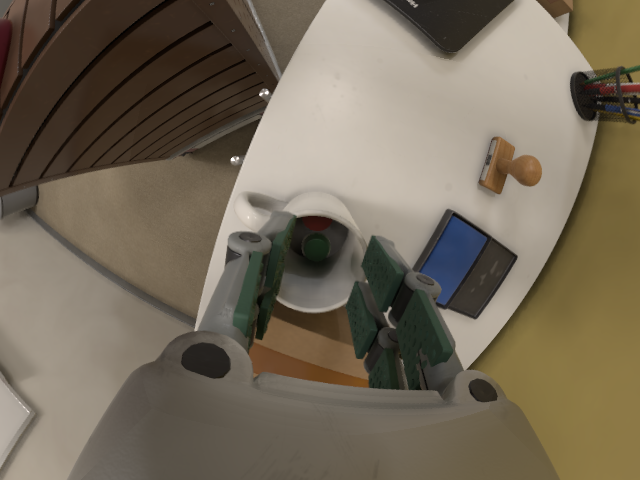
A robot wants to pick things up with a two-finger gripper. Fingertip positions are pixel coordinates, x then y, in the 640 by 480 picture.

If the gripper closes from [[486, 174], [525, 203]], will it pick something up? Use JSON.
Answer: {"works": false, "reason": "slips"}

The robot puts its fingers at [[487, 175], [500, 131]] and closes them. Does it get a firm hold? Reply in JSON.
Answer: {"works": false, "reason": "misses"}

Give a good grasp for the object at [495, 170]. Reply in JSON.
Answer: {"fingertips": [[508, 196], [523, 141]]}

